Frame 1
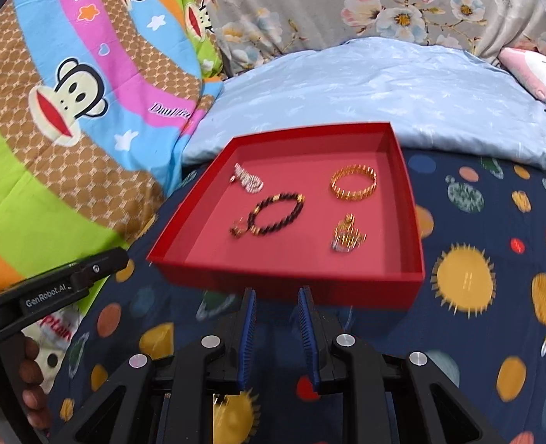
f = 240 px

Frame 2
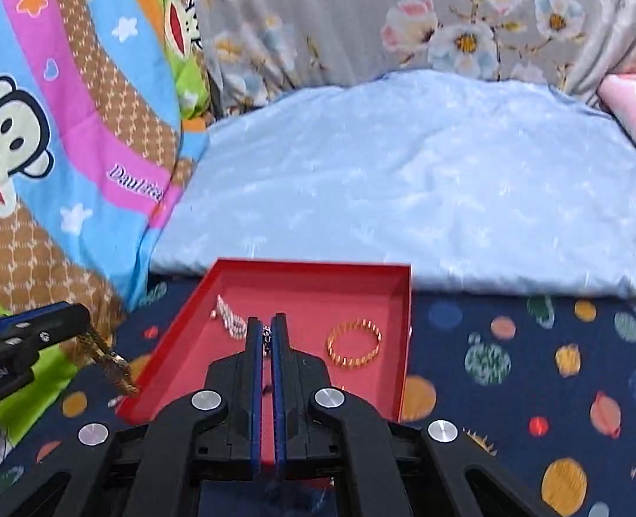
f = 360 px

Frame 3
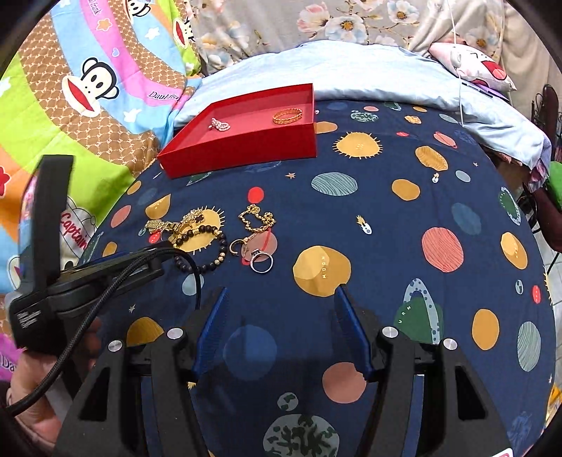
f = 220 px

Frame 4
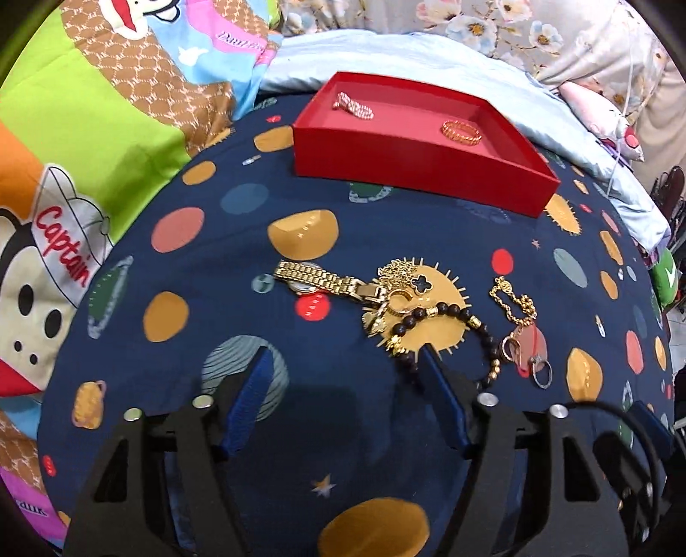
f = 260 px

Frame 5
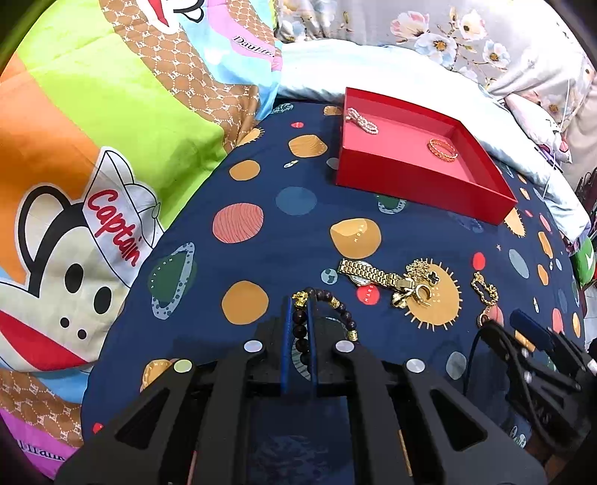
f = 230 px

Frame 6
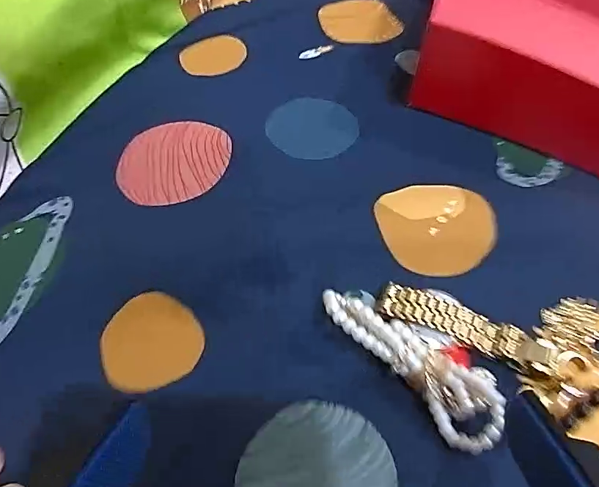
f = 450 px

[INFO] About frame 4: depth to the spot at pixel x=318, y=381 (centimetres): 13
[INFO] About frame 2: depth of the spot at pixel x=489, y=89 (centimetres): 89
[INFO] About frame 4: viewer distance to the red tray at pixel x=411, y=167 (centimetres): 19
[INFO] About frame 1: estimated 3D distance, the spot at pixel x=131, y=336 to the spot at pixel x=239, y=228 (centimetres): 18
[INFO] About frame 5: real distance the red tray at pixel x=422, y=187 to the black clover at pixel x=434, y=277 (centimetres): 10
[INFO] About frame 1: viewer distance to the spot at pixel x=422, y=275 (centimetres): 13
